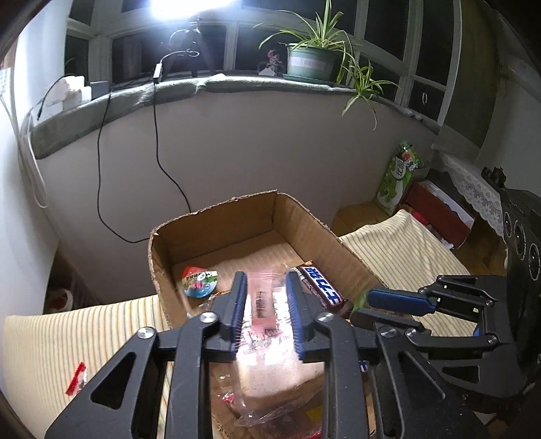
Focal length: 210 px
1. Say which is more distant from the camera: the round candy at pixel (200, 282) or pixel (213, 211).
Pixel (213, 211).
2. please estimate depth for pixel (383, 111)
536 millimeters.
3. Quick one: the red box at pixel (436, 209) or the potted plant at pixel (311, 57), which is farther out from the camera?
The red box.
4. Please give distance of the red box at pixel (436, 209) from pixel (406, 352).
825 millimeters.
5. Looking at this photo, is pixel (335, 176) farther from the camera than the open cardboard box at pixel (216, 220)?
Yes.
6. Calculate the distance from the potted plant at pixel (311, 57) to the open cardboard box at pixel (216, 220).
489 millimeters.
